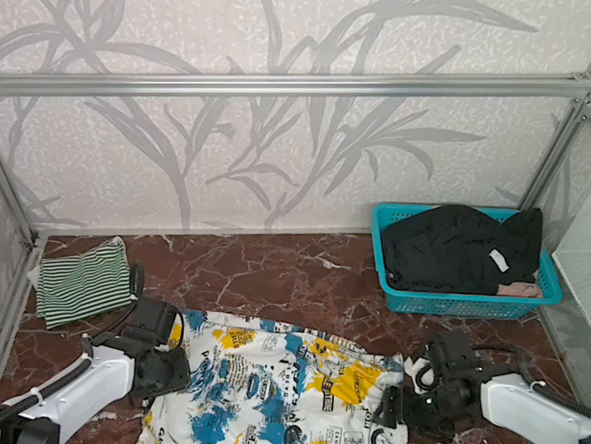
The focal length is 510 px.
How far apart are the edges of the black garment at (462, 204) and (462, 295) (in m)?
0.237
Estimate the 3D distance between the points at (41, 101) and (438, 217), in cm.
88.1
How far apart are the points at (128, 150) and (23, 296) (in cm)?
40.4
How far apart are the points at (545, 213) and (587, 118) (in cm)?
23.3
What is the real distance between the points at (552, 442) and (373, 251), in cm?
57.5
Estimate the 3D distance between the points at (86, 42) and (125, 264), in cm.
46.1
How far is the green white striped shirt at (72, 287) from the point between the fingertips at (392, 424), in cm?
71.2
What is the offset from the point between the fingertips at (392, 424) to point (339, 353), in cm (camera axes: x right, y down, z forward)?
-8.2, -11.7, 6.7
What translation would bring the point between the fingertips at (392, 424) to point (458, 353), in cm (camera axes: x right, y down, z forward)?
5.4, -15.0, -16.0
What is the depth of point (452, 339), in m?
0.760
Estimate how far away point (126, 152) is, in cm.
110.8
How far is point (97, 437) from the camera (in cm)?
91.4
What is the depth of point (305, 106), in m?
1.030
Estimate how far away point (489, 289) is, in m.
1.034
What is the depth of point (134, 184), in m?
1.177
